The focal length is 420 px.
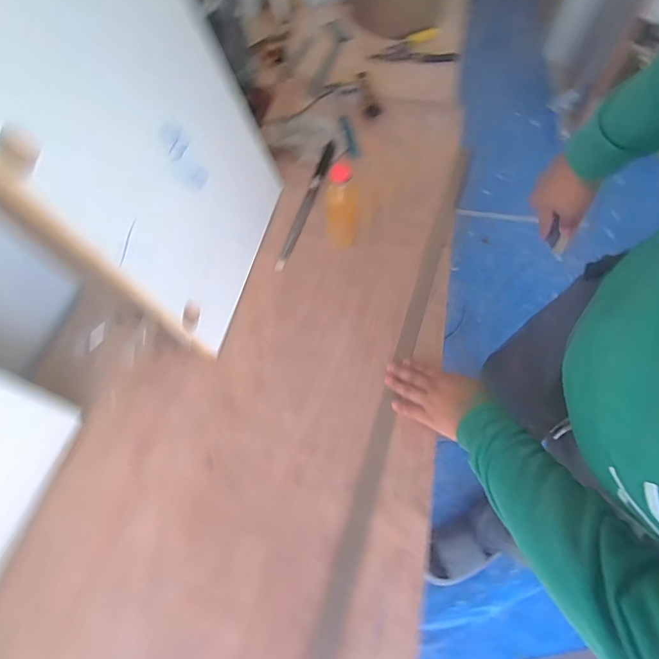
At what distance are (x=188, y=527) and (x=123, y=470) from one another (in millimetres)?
119

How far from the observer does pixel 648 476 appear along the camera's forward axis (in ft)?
0.872

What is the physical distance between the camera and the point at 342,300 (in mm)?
741

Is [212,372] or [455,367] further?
[455,367]

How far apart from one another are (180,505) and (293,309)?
12.86 inches

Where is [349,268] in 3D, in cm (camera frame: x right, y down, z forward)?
(3.8, -11.5, 77.3)

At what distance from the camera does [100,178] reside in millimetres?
557

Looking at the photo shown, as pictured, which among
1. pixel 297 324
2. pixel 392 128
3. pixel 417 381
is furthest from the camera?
pixel 392 128

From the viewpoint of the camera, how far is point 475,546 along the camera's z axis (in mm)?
1058

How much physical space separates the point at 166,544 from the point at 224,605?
0.350 ft

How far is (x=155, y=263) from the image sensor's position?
617 millimetres

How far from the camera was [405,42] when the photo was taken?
41.92 inches

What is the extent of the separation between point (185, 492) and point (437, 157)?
0.791 m

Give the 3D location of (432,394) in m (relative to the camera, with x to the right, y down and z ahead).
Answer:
(0.148, 0.090, 0.597)

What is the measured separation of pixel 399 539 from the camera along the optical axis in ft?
1.870

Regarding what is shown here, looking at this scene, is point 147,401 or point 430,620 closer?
point 147,401

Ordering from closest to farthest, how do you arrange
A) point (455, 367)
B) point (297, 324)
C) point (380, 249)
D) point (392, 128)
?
point (297, 324) → point (380, 249) → point (392, 128) → point (455, 367)

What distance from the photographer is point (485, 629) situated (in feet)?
3.436

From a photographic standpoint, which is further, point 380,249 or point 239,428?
point 380,249

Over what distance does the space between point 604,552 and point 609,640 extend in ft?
0.183

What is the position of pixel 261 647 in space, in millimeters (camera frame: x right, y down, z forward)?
(-77, 368, 525)

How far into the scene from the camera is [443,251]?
777 mm

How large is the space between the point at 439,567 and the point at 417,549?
2.018 ft
